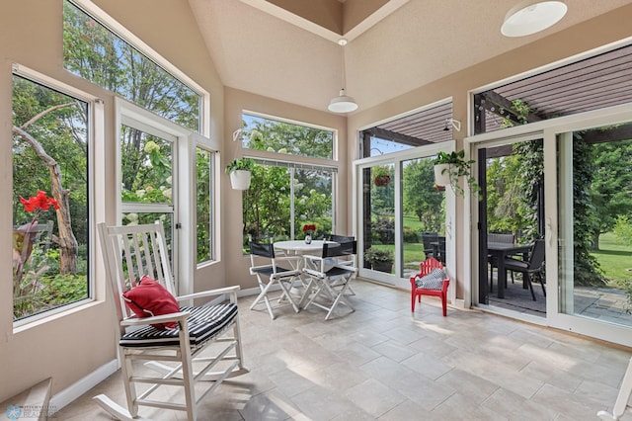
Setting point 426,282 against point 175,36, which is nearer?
point 175,36

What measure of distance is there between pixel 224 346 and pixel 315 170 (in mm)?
3218

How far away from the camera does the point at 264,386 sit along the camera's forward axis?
81.8 inches

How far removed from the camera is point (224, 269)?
13.7 ft

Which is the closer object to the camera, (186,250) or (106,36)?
(106,36)

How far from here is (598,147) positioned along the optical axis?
2795mm

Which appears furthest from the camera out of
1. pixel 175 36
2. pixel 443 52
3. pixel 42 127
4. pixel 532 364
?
pixel 443 52

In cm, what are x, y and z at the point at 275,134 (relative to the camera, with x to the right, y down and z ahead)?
(-65, -120, 473)

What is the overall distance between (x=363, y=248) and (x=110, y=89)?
4.20 m

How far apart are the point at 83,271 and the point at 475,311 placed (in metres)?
3.99

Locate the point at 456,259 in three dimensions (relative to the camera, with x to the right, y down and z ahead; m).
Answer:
(1.81, 0.63, 3.82)

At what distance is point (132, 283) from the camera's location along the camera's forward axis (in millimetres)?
2006

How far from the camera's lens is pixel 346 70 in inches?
184

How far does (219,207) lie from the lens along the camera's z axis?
4.07m

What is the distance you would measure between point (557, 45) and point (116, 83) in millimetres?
4141

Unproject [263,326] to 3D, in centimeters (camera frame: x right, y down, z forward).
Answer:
(-56, 124, 316)

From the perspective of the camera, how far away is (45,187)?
76.7 inches

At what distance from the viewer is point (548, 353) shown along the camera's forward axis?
101 inches

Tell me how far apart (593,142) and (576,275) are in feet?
4.25

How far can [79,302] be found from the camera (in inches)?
84.2

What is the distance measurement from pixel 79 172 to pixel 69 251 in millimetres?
578

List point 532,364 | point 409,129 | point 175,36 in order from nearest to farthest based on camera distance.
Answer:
point 532,364
point 175,36
point 409,129

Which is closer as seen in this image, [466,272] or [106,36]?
[106,36]
